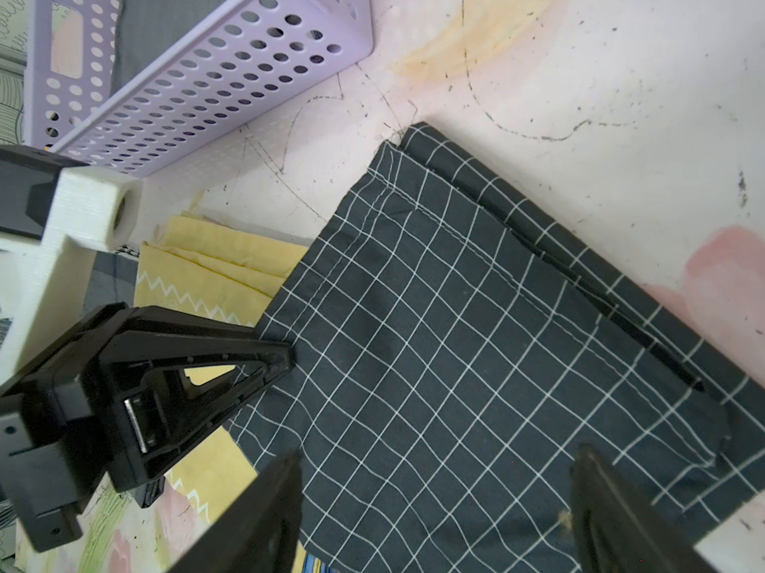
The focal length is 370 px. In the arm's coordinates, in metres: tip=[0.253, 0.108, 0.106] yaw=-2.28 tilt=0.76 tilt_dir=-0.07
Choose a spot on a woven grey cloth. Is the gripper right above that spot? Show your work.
Woven grey cloth: pixel (483, 351)
Going straight down, the gripper lands at: (528, 395)
Offset right in the picture ≈ -0.022 m
Offset up in the picture ≈ 0.018 m
Picture right, in the arm's axes = (cos(yaw), sin(yaw)) = (cos(-2.28), sin(-2.28)) = (-0.651, -0.759)
Picture up, in the arm's axes = (-sin(yaw), cos(yaw)) = (0.759, -0.651)
Move = offset right × picture right + offset up × picture up = -0.022 × (-0.651, -0.759) + 0.018 × (0.759, -0.651) = (0.028, 0.005) m
Goal = tip + move = (0.253, 0.108) + (0.028, 0.005) = (0.281, 0.113) m
Length of the move = √(0.028² + 0.005²) = 0.028 m
Lined up (within 0.02 m)? 0.028 ≥ 0.02, so no
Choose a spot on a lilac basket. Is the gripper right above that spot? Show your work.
Lilac basket: pixel (289, 31)
Going straight down, the gripper lands at: (528, 395)
Offset right in the picture ≈ -0.115 m
Offset up in the picture ≈ 0.180 m
Picture right, in the arm's axes = (cos(yaw), sin(yaw)) = (cos(-2.28), sin(-2.28)) = (-0.651, -0.759)
Picture up, in the arm's axes = (-sin(yaw), cos(yaw)) = (0.759, -0.651)
Move = offset right × picture right + offset up × picture up = -0.115 × (-0.651, -0.759) + 0.180 × (0.759, -0.651) = (0.211, -0.030) m
Goal = tip + move = (0.253, 0.108) + (0.211, -0.030) = (0.464, 0.078) m
Length of the move = √(0.211² + (-0.030)²) = 0.213 m
Lined up (within 0.02 m)? 0.213 ≥ 0.02, so no
